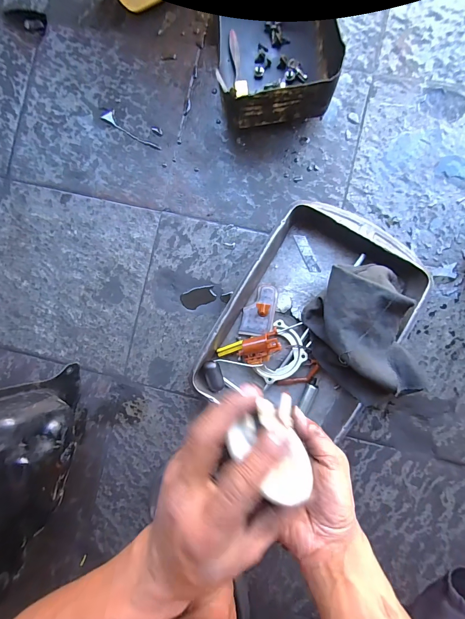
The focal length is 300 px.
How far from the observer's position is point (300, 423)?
284 mm

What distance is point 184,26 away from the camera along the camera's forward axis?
52.3 centimetres

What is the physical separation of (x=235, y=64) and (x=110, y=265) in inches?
15.73

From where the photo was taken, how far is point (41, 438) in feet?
1.27

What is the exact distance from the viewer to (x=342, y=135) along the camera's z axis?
49.8 cm

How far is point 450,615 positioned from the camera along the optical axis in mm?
289

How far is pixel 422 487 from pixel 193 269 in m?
0.51

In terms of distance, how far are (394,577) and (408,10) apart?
924mm

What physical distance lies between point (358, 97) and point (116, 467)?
743 millimetres

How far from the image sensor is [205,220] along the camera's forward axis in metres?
0.51

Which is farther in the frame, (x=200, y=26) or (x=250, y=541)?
(x=200, y=26)

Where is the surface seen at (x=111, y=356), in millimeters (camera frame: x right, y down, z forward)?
(-209, 82, 514)

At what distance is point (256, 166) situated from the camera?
19.89 inches

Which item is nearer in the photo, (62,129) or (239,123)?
(239,123)

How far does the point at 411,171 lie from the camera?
0.49 metres

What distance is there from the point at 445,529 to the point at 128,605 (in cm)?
49.2

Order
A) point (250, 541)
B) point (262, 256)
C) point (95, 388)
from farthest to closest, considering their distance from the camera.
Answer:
point (95, 388), point (262, 256), point (250, 541)

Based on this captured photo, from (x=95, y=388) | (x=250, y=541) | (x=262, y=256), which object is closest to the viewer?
(x=250, y=541)

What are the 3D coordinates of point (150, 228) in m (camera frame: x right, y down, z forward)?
(-0.142, -0.141, 0.518)

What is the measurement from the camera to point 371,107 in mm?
496

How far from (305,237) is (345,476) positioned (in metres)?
0.35

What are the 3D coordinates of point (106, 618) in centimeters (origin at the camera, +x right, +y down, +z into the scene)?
(-9.1, 22.4, 21.7)
